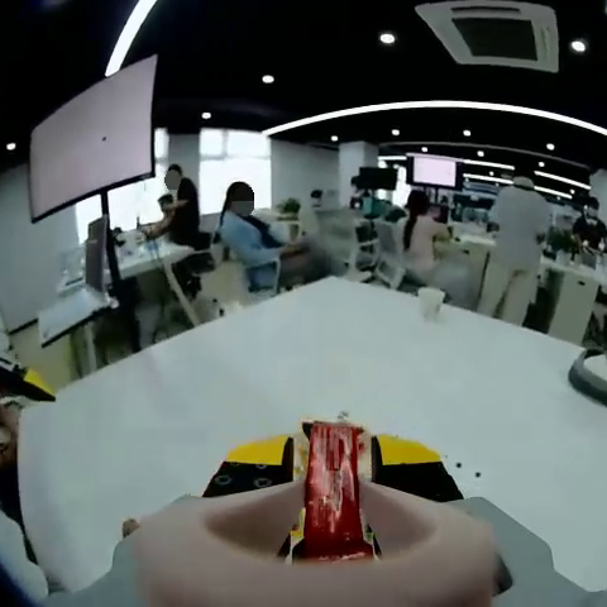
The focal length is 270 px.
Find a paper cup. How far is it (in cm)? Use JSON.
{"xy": [431, 297], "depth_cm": 70.7}
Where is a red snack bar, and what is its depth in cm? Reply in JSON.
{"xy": [330, 530], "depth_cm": 7.4}
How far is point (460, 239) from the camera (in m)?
2.300
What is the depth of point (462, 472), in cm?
29.0
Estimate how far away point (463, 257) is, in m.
2.213
